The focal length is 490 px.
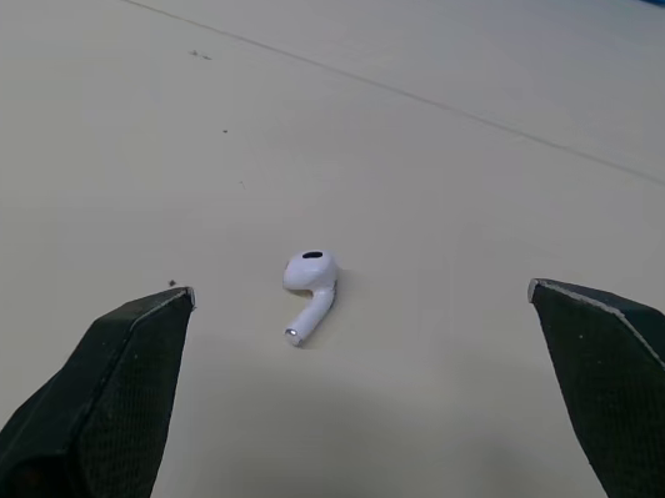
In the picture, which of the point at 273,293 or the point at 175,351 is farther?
the point at 273,293

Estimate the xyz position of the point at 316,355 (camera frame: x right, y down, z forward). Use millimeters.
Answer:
(-5, 33, 152)

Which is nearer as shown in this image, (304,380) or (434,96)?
(304,380)

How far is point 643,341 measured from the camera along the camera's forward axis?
0.070m

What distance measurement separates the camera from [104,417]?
62 millimetres

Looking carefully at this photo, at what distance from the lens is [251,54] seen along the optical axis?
255mm

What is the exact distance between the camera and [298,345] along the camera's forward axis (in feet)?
0.505

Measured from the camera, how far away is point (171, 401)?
90 millimetres

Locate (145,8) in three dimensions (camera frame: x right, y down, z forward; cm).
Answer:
(-10.2, -13.2, 26.4)

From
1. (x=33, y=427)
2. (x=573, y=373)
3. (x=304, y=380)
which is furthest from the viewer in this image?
(x=304, y=380)

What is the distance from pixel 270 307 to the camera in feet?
0.535

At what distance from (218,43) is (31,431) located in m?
0.238

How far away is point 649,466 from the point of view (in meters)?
0.067

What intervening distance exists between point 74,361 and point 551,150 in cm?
24.2

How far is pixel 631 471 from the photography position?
0.070m

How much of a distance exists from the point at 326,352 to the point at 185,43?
185 millimetres

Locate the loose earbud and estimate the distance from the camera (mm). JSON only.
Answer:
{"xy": [310, 286], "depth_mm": 157}

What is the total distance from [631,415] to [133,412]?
0.237ft

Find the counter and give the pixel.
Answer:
(110, 99)
